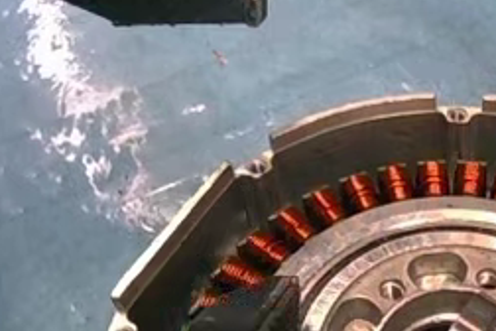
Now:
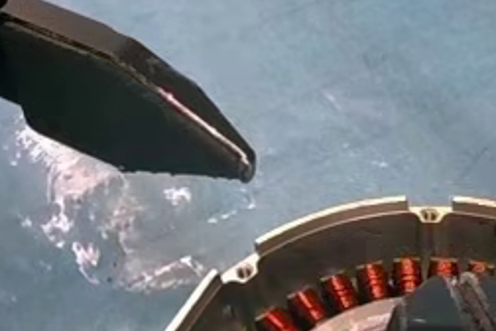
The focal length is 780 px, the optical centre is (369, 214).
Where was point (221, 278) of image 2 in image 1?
[233, 172]
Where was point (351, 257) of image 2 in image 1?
[372, 158]
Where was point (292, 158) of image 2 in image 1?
[313, 77]
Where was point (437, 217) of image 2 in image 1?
[466, 118]
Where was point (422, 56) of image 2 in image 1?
out of view
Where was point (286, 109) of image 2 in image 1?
[308, 28]
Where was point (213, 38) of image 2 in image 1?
out of view
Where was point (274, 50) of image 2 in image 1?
out of view
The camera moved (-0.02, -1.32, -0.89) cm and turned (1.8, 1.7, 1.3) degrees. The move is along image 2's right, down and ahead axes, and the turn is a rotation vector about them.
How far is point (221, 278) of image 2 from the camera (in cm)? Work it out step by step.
Match in image 1: (233, 172)
Lens distortion: small
Without the rotation = (233, 172) rotated by (-1.8, -1.7, -1.3) degrees = (209, 200)
Shift in y = 200 - 278 = -78 px
Pixels from centre = 200 - 214 = -14 px
Depth = (focal length * move down - pixels from centre * move ahead) / shift = (780 * (-1.32) - (-14) * (-0.89)) / (-78) = (-1029.6 - 12.46) / (-78) = -1042.06 / (-78) = 13.4 cm
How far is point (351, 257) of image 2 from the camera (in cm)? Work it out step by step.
Match in image 1: (372, 158)
Lens distortion: small
Without the rotation = (372, 158) rotated by (-1.8, -1.7, -1.3) degrees = (348, 183)
Shift in y = 183 - 257 = -74 px
Pixels from centre = 183 - 214 = -31 px
Depth = (focal length * move down - pixels from centre * move ahead) / shift = (780 * (-1.32) - (-31) * (-0.89)) / (-74) = (-1029.6 - 27.59) / (-74) = -1057.19 / (-74) = 14.3 cm
